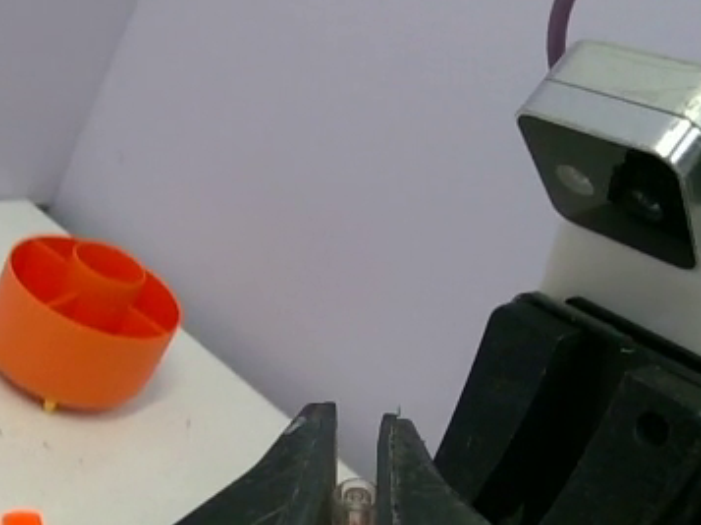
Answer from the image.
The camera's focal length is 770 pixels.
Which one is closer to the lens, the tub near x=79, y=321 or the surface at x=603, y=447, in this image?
the surface at x=603, y=447
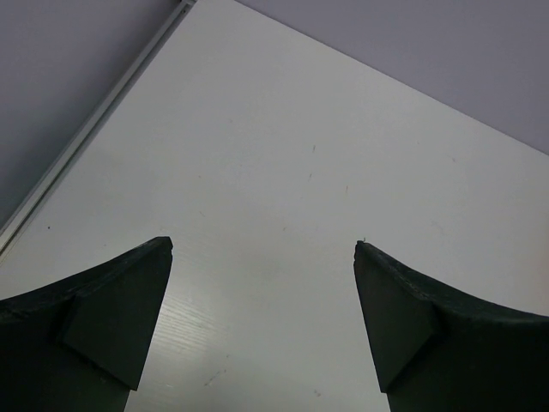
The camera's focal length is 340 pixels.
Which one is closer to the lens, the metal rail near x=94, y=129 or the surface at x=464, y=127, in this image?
the metal rail near x=94, y=129
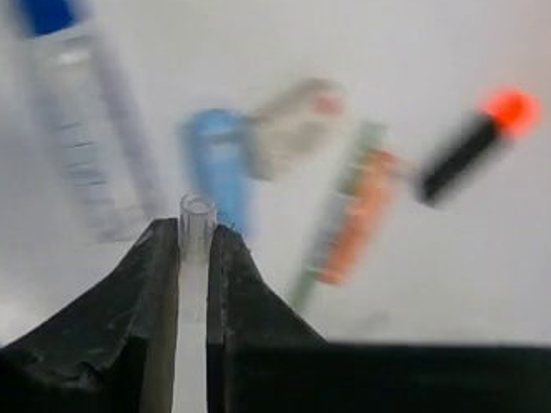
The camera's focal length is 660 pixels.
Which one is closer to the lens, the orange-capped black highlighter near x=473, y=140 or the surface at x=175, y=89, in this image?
the surface at x=175, y=89
